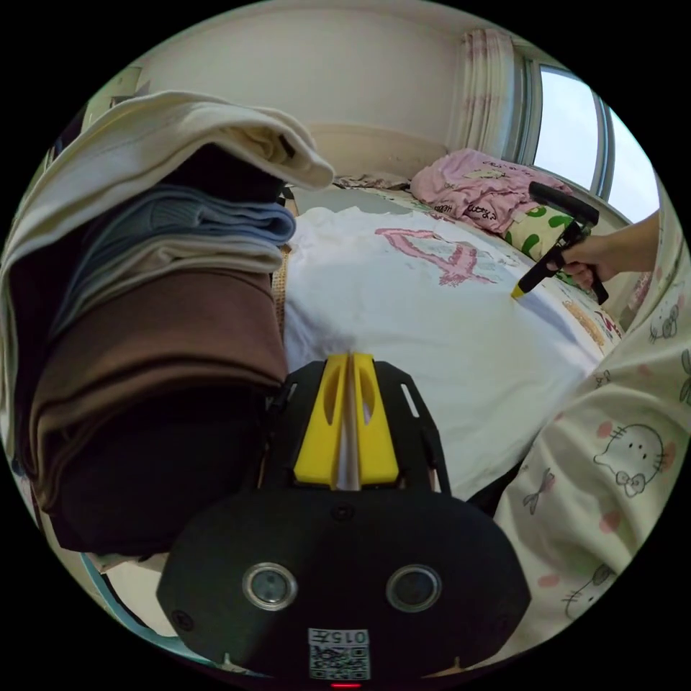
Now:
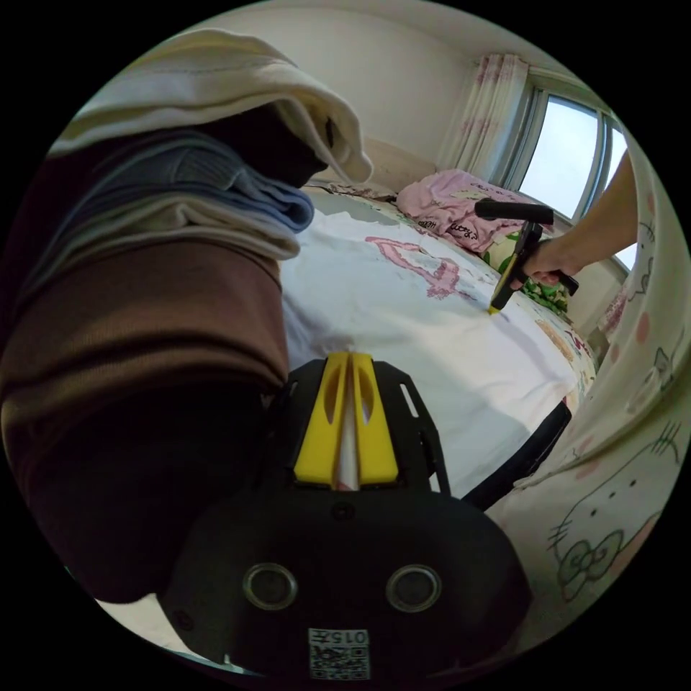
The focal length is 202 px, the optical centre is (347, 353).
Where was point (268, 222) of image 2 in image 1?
[247, 241]
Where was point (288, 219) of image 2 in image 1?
[269, 233]
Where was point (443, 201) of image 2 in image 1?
[457, 183]
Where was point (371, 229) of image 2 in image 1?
[382, 220]
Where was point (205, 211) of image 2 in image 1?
[183, 247]
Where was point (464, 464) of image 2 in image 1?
[472, 465]
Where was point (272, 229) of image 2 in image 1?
[250, 248]
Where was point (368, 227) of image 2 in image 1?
[379, 219]
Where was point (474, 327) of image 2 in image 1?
[492, 314]
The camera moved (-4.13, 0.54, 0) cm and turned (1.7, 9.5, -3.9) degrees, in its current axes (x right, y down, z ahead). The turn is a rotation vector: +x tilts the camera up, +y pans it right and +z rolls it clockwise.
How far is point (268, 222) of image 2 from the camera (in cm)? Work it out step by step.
Same point in image 1: (247, 241)
Lens distortion: too large to triangulate
Estimated depth ≈ 13.5 cm
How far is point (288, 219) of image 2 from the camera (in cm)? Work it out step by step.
Same point in image 1: (269, 233)
Lens distortion: too large to triangulate
Estimated depth ≈ 16.2 cm
